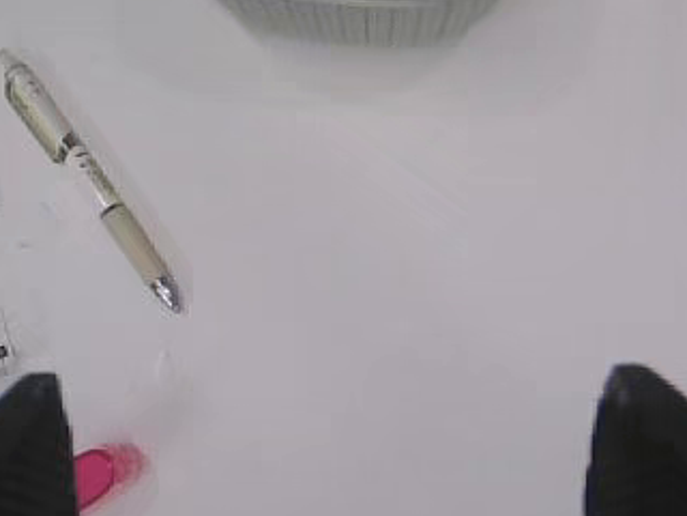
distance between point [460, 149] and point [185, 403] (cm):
16.5
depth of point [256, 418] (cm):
45.7
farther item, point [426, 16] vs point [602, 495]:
point [426, 16]
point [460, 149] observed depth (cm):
47.4
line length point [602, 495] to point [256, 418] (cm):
34.9
